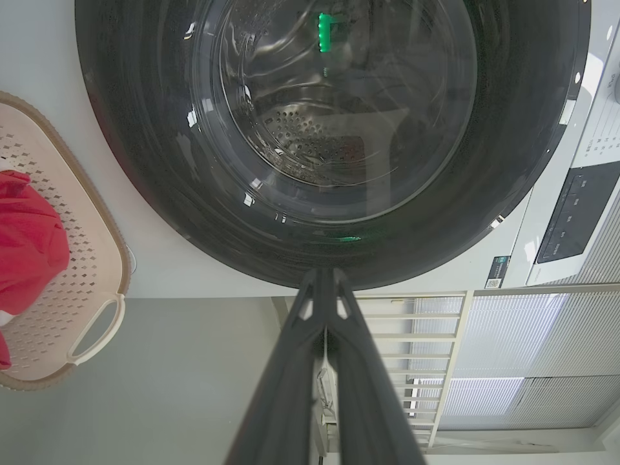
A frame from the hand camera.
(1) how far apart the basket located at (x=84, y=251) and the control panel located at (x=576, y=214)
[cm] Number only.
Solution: 70.6
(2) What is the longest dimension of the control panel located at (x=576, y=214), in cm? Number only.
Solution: 15.1
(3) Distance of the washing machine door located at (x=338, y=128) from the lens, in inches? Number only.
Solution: 15.4
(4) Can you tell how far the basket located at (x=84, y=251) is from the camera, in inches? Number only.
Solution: 18.0
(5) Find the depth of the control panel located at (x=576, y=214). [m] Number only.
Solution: 0.421
